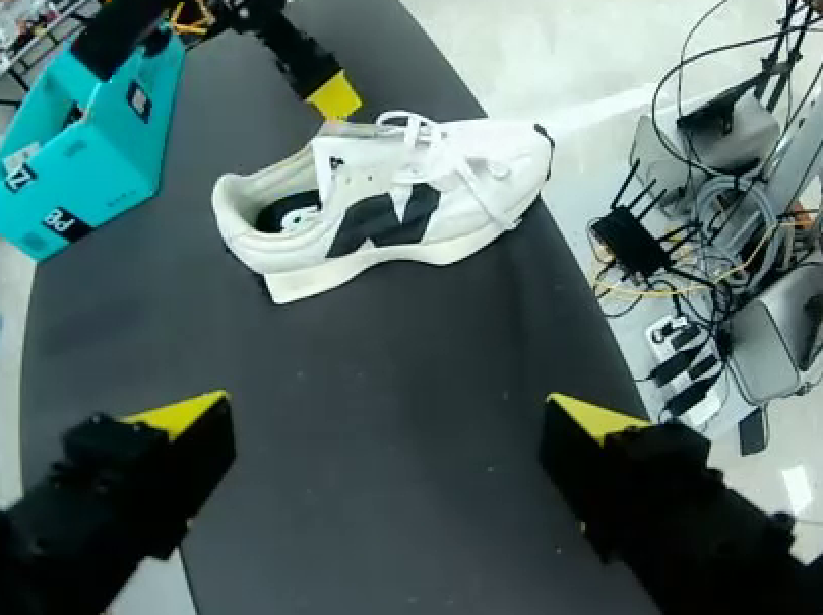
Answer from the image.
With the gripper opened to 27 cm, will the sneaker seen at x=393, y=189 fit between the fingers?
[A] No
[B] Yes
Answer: B
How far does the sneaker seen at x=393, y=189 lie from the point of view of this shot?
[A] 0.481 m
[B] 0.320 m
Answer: B
